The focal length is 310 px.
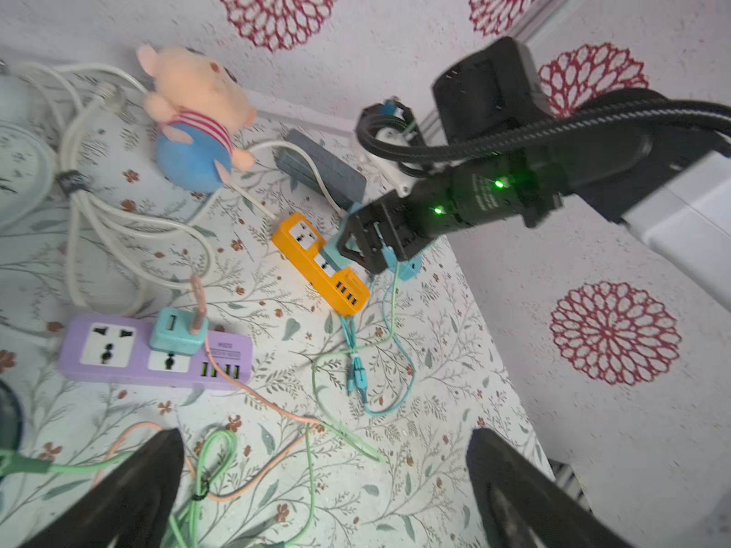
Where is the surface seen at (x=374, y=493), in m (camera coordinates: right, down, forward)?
(0.009, 0.246, 0.371)

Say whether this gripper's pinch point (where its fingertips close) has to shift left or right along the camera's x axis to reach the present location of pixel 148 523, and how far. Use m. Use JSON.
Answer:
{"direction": "left", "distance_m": 0.046}

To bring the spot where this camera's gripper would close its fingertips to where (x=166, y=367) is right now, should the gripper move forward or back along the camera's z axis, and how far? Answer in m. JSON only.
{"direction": "forward", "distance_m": 0.165}

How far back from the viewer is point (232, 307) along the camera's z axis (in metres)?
0.35

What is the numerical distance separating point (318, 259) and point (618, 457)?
2.051 feet

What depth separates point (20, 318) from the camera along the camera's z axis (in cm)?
23.0

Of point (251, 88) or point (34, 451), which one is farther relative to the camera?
point (251, 88)

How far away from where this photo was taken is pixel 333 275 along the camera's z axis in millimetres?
425

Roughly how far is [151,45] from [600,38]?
718 mm

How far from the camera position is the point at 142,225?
0.32 meters

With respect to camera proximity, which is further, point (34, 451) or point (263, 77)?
point (263, 77)

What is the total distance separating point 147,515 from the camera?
0.07m

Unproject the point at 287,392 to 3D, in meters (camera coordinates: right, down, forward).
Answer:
(-0.093, 0.130, 0.352)

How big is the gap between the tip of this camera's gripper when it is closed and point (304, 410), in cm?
28.7

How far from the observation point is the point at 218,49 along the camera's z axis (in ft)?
1.39

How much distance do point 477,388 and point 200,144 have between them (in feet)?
1.80

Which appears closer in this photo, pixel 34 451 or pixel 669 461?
pixel 34 451

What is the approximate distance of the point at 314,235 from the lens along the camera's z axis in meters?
0.43

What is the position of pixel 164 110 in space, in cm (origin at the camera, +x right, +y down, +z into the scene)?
(-22.0, -16.7, 31.1)

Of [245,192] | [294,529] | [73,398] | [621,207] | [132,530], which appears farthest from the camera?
[245,192]

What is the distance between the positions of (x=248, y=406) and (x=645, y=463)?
661mm

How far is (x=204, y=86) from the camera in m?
0.33

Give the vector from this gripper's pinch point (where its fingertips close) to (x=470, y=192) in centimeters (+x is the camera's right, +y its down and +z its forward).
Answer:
(9.6, -11.5, 17.4)

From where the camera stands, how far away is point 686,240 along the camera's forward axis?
19.7cm

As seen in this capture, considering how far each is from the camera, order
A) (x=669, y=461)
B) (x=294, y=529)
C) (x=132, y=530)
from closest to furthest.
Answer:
(x=132, y=530)
(x=294, y=529)
(x=669, y=461)

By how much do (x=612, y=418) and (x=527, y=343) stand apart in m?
0.17

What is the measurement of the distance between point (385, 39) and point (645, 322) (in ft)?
2.05
